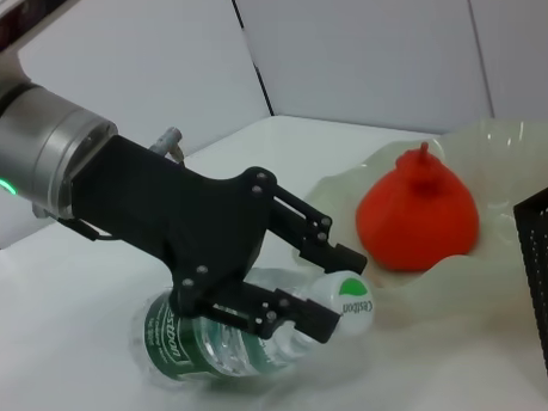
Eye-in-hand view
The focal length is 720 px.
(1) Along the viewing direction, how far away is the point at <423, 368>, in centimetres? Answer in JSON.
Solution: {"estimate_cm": 41.3}
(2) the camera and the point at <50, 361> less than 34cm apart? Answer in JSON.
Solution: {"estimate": false}
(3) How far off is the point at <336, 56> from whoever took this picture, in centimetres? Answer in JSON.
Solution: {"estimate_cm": 82.8}
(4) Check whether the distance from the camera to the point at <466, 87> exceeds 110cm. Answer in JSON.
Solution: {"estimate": false}
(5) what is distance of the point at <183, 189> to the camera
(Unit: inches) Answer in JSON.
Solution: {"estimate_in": 13.7}
